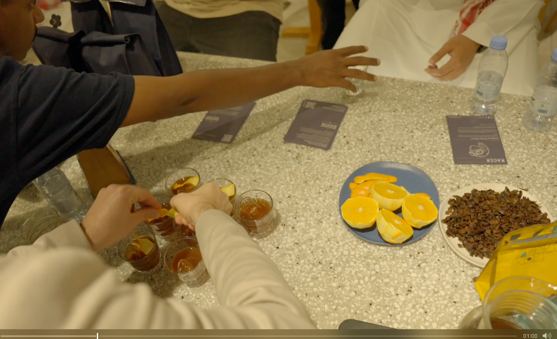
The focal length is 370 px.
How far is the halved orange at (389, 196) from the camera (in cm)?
86.9
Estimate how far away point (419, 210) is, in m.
0.841
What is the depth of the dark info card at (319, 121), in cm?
115.1
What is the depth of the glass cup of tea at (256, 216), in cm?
90.4
